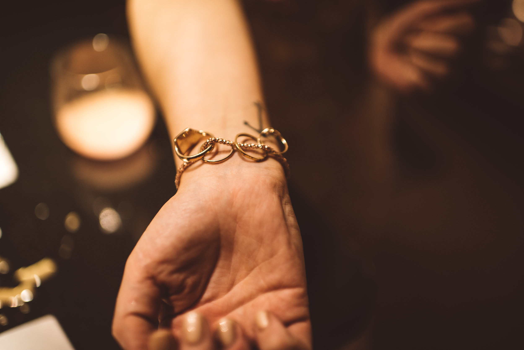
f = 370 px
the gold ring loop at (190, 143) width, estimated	2.1 centimeters
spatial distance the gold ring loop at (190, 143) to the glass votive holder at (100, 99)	11.6 centimeters
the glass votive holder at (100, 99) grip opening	8.7 centimeters
